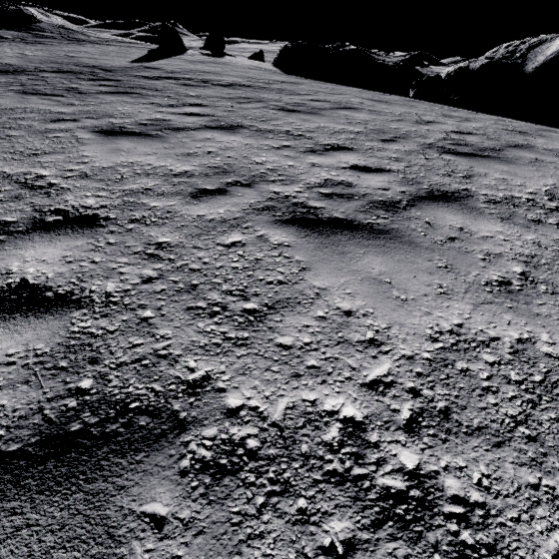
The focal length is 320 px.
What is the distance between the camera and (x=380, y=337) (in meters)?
1.91

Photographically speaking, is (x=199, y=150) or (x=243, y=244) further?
(x=199, y=150)

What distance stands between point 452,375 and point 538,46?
2437 centimetres

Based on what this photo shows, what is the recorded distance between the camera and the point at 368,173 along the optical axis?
172 inches

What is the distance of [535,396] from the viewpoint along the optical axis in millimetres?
1632

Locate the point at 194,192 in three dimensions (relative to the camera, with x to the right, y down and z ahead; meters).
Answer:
(-0.93, -0.96, 3.50)

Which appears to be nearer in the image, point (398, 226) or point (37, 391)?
point (37, 391)

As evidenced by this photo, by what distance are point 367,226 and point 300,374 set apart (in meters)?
1.88

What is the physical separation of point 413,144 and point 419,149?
343 millimetres

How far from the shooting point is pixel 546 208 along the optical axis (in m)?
3.73

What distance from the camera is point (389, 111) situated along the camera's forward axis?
864cm

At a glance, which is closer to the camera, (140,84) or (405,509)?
(405,509)

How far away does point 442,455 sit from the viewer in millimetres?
1378

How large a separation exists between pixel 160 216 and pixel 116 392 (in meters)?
1.88

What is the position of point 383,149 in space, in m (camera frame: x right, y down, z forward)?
(1.82, -2.26, 5.46)

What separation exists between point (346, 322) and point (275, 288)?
21.8 inches

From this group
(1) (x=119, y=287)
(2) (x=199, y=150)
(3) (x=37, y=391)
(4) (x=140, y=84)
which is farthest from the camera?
(4) (x=140, y=84)

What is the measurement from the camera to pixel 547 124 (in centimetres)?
1475

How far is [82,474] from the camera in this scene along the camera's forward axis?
127 cm

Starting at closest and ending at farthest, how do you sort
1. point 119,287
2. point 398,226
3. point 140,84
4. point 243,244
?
1. point 119,287
2. point 243,244
3. point 398,226
4. point 140,84

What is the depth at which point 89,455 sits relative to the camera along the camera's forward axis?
4.36 ft

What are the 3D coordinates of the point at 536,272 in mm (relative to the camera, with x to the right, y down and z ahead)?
(2132, -63, 2584)

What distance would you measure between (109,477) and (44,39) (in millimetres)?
25512
